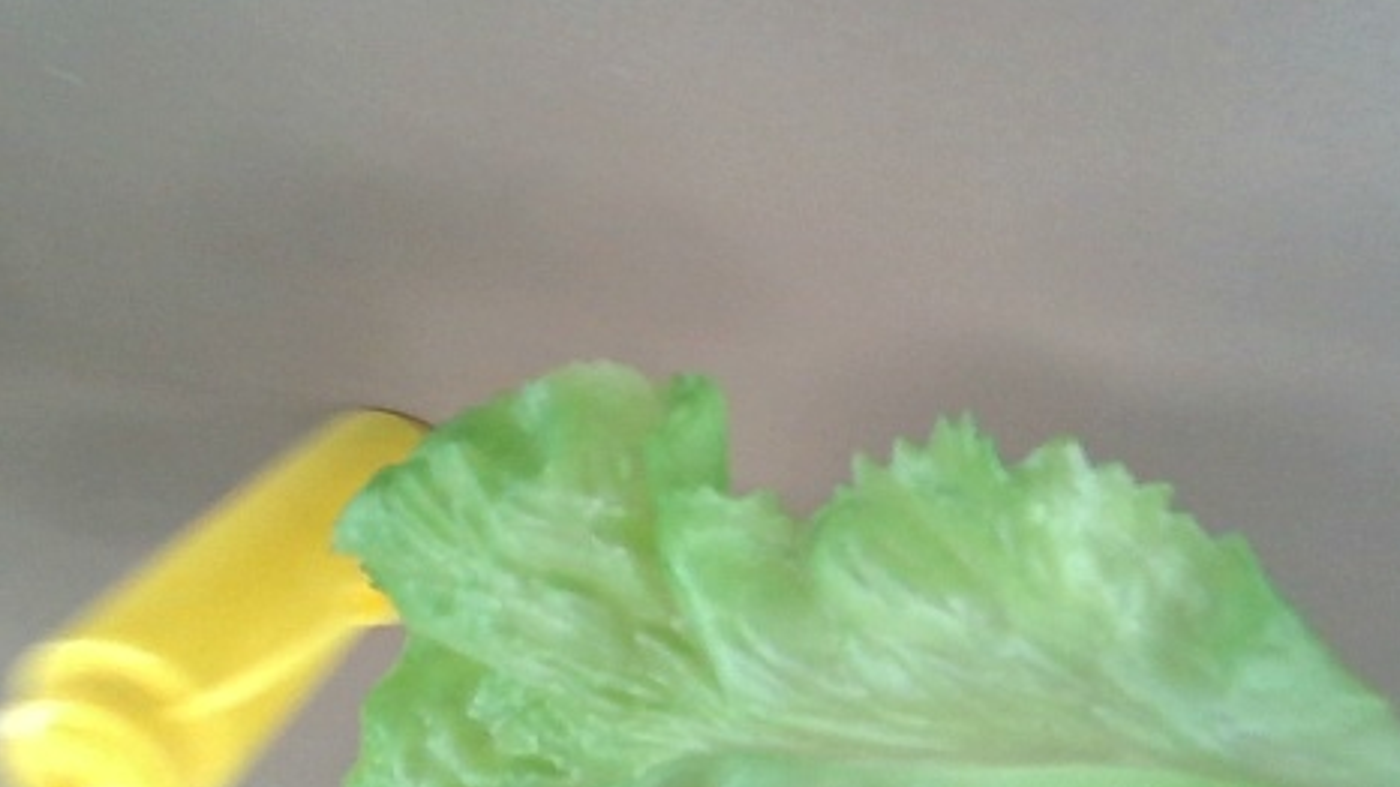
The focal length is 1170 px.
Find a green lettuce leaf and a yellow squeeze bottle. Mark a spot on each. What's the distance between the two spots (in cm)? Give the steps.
Green lettuce leaf: at (914, 743), depth ≈ 12.8 cm
Yellow squeeze bottle: at (133, 719), depth ≈ 23.8 cm
Difference across the image ≈ 14.4 cm
Depth difference = 23.8 - 12.8 = 11.0 cm
Total distance = √(difference across the image² + depth difference²) = √(14.4² + 11.0²) = 18.1 cm
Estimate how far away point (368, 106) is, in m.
0.321
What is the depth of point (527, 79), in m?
0.310
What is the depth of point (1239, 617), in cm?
13.2
